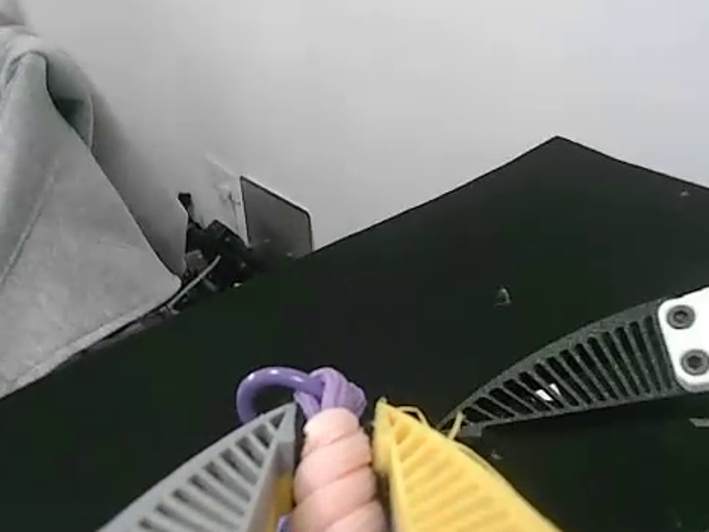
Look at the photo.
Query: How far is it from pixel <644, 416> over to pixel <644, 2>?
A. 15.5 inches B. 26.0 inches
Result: B. 26.0 inches
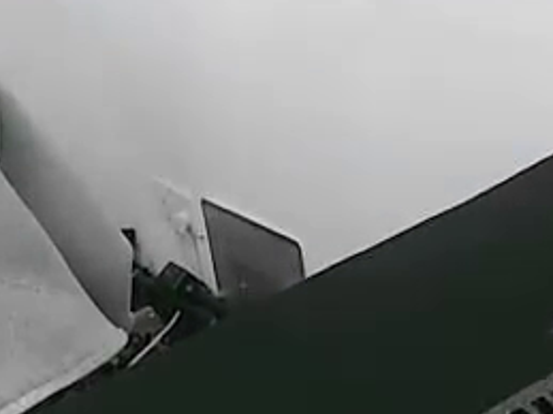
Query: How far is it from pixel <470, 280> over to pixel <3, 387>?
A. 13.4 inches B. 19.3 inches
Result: A. 13.4 inches
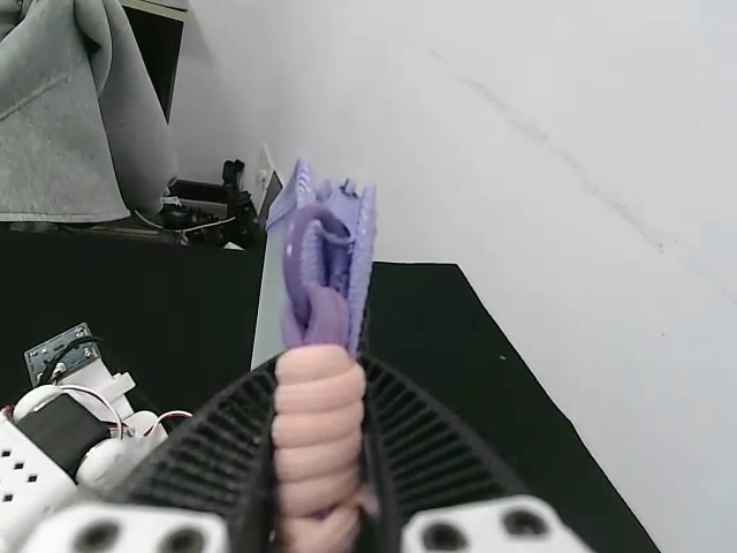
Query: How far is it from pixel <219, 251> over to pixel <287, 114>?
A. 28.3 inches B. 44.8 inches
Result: A. 28.3 inches
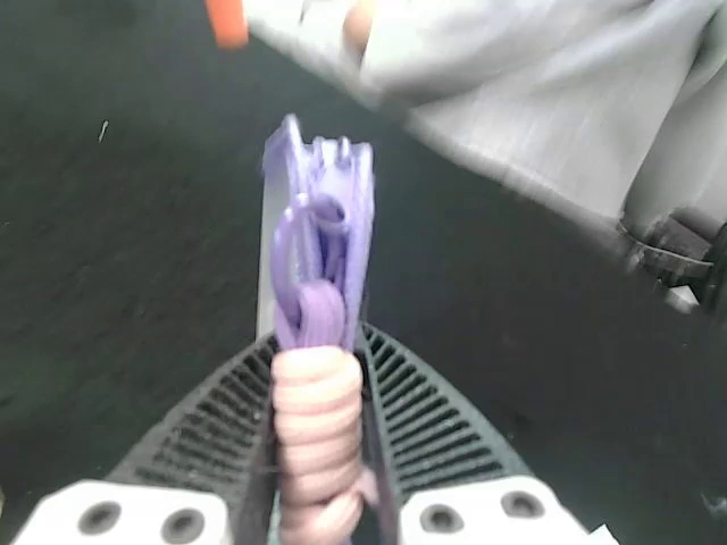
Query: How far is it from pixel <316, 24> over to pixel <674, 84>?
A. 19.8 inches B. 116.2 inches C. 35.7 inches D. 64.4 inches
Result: A. 19.8 inches
